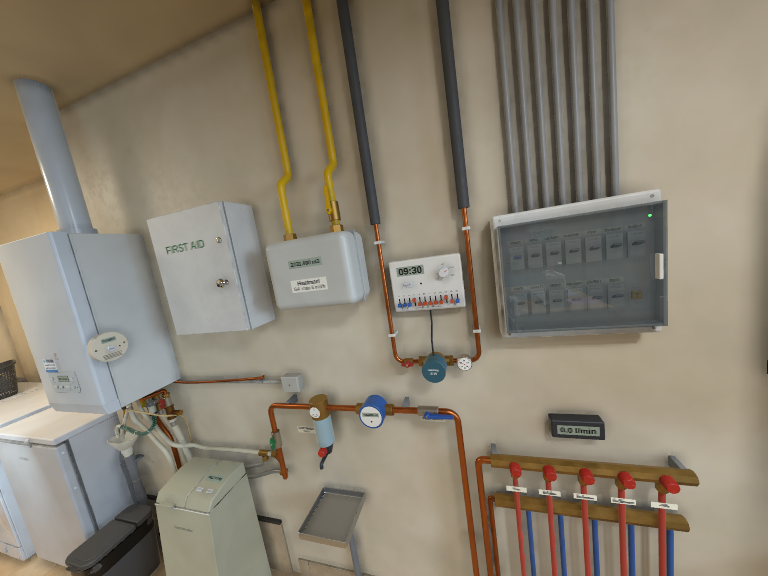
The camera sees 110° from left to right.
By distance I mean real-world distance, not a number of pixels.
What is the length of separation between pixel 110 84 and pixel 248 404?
1.498 meters

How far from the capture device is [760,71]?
60.9 centimetres

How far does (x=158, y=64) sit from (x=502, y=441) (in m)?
1.914

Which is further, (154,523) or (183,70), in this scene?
(154,523)

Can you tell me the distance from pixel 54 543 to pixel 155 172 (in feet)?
6.997

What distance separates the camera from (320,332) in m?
1.061

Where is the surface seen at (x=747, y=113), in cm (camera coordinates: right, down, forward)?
(84.6, -40.6, 62.7)

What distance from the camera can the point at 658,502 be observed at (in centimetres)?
76.2

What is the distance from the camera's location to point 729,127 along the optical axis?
2.097 feet

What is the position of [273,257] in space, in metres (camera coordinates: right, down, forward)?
(-0.358, -0.099, 0.873)

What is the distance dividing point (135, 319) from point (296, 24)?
1316 mm

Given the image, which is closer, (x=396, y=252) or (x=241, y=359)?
(x=396, y=252)

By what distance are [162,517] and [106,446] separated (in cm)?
69.1

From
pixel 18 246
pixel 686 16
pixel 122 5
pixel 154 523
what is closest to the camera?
pixel 686 16

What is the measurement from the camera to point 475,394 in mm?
928

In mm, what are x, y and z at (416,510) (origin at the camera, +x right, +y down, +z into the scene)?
(130, 893, 1081)

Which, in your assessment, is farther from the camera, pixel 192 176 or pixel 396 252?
pixel 192 176

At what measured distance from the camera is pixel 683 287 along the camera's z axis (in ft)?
2.351

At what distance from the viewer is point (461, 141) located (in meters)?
0.763

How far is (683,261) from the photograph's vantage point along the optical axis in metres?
0.707

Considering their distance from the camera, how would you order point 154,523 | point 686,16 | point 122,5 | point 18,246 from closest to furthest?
point 686,16, point 122,5, point 18,246, point 154,523

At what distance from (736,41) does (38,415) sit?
3329mm

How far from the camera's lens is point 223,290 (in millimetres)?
969
